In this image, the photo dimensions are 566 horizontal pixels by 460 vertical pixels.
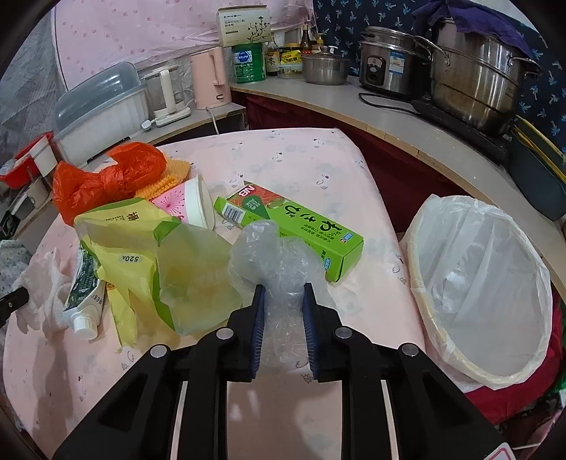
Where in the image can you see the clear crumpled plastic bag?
(272, 262)

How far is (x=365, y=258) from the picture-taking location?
0.198m

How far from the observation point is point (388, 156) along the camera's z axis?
40.7 cm

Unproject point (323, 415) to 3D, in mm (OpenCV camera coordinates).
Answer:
(27, 123, 114)

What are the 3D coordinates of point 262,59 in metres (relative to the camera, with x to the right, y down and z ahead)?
(-0.092, -0.735, 0.684)

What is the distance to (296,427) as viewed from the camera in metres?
0.110

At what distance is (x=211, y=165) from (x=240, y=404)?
1.084ft

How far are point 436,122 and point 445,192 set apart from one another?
9.63 inches

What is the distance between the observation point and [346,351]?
70 mm

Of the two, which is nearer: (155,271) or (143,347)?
(155,271)

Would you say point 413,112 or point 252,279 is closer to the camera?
point 252,279

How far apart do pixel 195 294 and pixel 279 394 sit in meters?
0.092

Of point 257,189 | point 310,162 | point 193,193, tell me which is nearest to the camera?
point 193,193

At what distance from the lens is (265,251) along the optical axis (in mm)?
122

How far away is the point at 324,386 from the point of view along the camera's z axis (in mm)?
129

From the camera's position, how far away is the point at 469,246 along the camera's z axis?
0.840 feet

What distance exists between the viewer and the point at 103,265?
4.27 inches

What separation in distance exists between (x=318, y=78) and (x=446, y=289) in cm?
76.1
